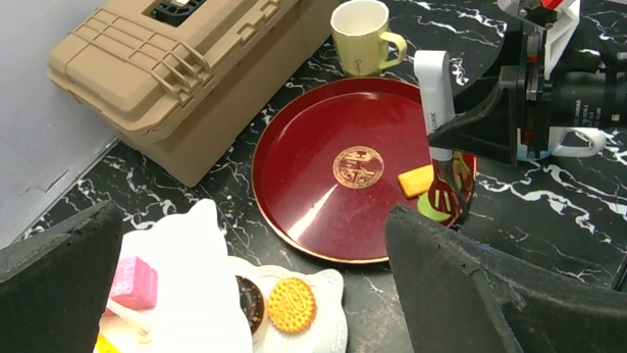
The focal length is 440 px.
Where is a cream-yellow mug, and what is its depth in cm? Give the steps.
Location: (364, 37)
Opposite edges: (347, 2), (381, 70)
Size in the image = √((381 − 347)² + (70 − 2)²) = 76 px
Actual size ≈ 11.5 cm
Distance = focal length × actual size / size in the image = 440 × 11.5 / 76 = 66.6 cm
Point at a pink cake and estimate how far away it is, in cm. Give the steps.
Location: (136, 279)
Opposite edges: (130, 308), (142, 260)
Size in the image = √((142 − 130)² + (308 − 260)²) = 49 px
Actual size ≈ 3.4 cm
Distance = focal length × actual size / size in the image = 440 × 3.4 / 49 = 30.5 cm
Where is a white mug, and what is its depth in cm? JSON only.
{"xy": [563, 151], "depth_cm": 54.8}
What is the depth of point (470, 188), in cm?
54.4
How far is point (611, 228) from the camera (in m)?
0.500
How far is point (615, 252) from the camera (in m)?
0.485
